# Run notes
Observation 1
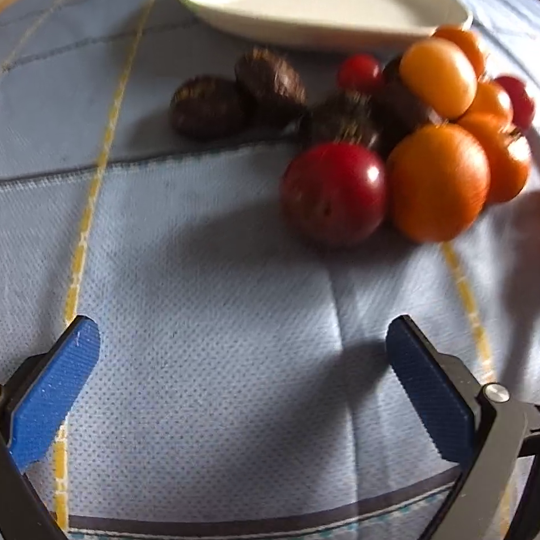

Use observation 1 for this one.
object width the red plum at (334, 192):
3.8cm
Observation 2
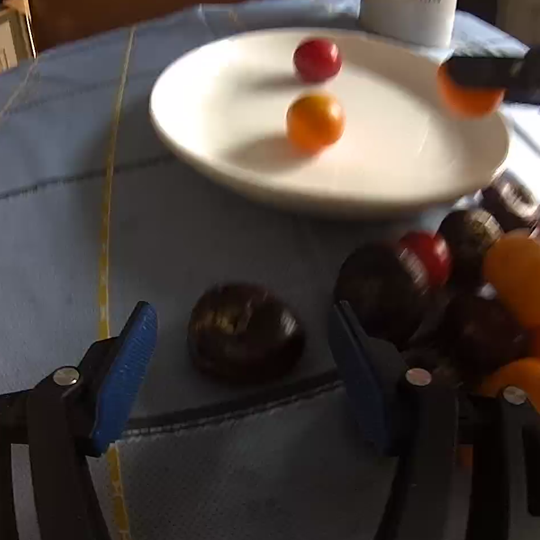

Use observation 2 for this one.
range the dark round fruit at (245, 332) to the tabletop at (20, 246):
15.5cm
